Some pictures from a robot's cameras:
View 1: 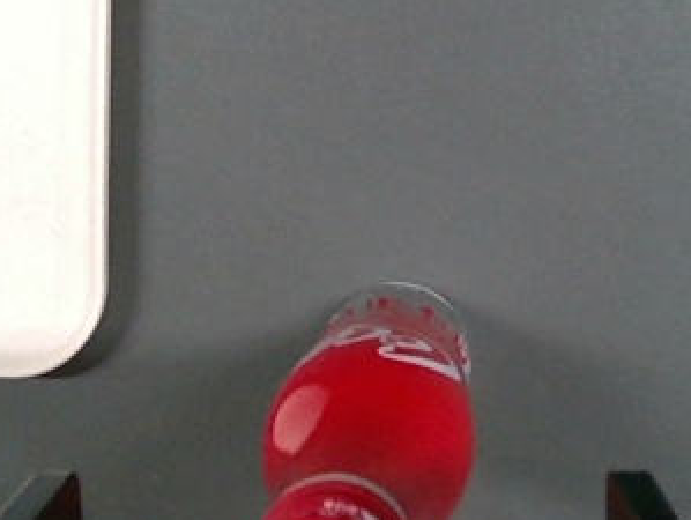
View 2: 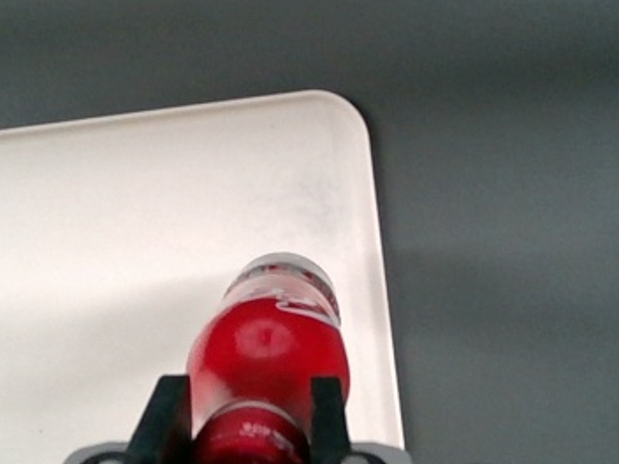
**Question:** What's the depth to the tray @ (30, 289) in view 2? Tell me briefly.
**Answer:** Close to 17.8 inches.

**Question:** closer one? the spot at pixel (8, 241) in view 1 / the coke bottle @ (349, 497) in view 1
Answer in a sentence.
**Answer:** The coke bottle @ (349, 497) in view 1 is closer.

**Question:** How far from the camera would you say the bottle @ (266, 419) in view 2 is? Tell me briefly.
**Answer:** Roughly 5.8 inches.

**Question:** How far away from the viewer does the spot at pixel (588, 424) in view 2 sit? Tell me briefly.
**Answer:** 18.0 inches from the camera.

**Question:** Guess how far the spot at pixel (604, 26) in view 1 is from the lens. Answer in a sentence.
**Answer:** The camera is 12.1 inches from the spot at pixel (604, 26) in view 1.

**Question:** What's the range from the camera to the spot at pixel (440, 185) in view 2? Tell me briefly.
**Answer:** Looks like 17.4 inches.

